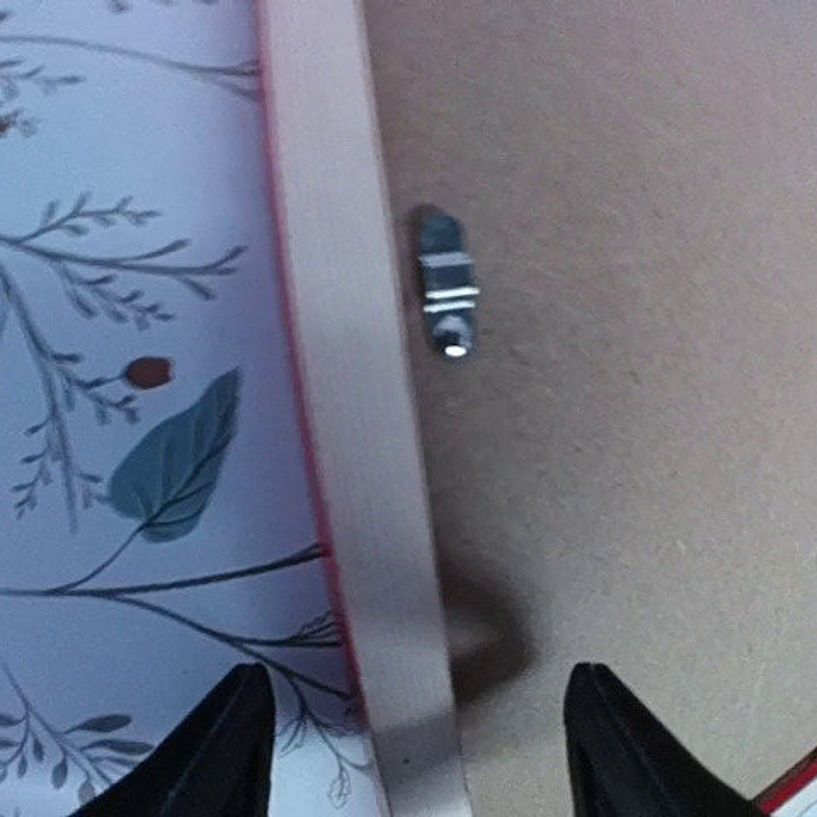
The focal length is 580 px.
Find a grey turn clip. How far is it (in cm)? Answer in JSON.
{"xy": [451, 290], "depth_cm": 9.3}
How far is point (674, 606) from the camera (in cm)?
11.9
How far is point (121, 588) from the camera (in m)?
0.091
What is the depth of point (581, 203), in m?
0.103
